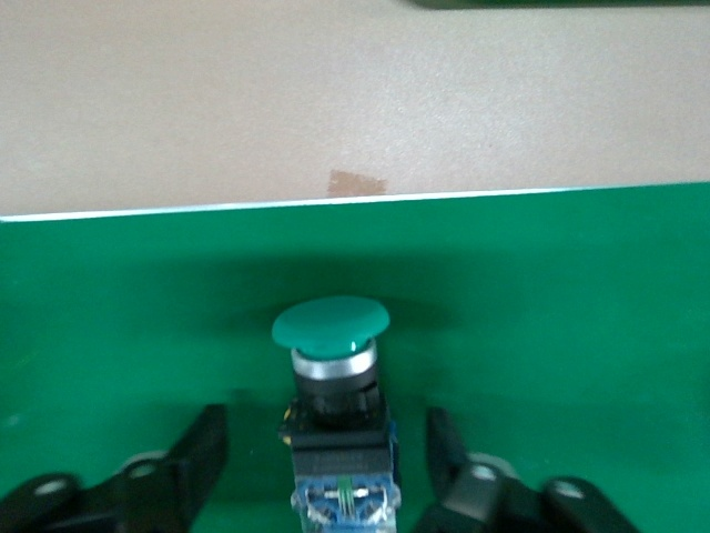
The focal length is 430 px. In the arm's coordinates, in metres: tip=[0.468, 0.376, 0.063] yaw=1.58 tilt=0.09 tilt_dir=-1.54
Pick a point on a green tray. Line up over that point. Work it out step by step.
Green tray: pixel (550, 313)
Spot straight below the gripper: (329, 424)
Offset right in the picture ≈ 0.079 m
Offset up in the picture ≈ 0.044 m
Picture right, in the arm's axes = (cos(yaw), sin(yaw)) = (cos(1.58), sin(1.58)) = (-0.009, 1.000)
Picture up, in the arm's axes = (-sin(yaw), cos(yaw)) = (-1.000, -0.009)
Move = offset right · picture right + offset up · picture up = 0.079 · (-0.009, 1.000) + 0.044 · (-1.000, -0.009) = (-0.045, 0.079) m
Target = tip + move = (0.468, 0.376) + (-0.045, 0.079) = (0.423, 0.455) m
Distance to move = √((-0.045)² + 0.079²) = 0.091 m
Lined up before moving (within 0.02 m)? 0.091 ≥ 0.02, so no
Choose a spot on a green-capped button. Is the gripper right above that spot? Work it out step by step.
Green-capped button: pixel (326, 328)
Spot straight below the gripper: (329, 424)
Offset right in the picture ≈ 0.001 m
Offset up in the picture ≈ 0.042 m
Picture right, in the arm's axes = (cos(yaw), sin(yaw)) = (cos(1.58), sin(1.58)) = (-0.009, 1.000)
Picture up, in the arm's axes = (-sin(yaw), cos(yaw)) = (-1.000, -0.009)
Move = offset right · picture right + offset up · picture up = 0.001 · (-0.009, 1.000) + 0.042 · (-1.000, -0.009) = (-0.042, 0.001) m
Target = tip + move = (0.468, 0.376) + (-0.042, 0.001) = (0.426, 0.377) m
Distance to move = √((-0.042)² + 0.001²) = 0.042 m
Lined up (within 0.02 m)? 0.042 ≥ 0.02, so no
